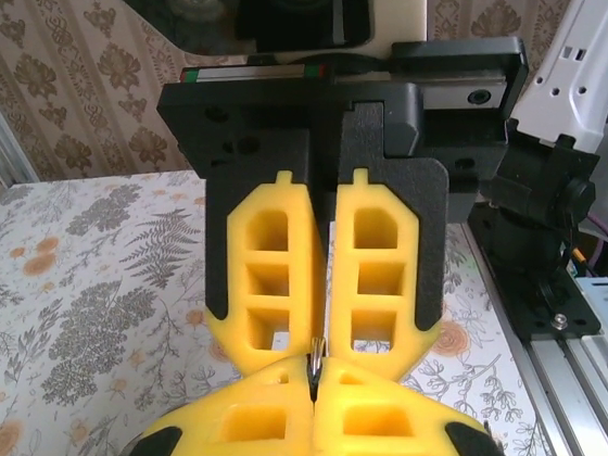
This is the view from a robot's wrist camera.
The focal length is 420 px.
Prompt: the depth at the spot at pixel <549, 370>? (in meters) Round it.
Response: roughly 0.35 m

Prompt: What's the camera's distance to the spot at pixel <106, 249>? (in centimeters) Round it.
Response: roughly 55 cm

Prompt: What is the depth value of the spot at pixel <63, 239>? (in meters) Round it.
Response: roughly 0.58 m

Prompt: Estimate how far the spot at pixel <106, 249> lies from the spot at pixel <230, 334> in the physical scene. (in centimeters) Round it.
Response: roughly 51 cm

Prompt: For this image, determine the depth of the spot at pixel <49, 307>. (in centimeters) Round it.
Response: roughly 48 cm

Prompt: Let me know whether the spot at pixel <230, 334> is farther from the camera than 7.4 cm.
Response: yes

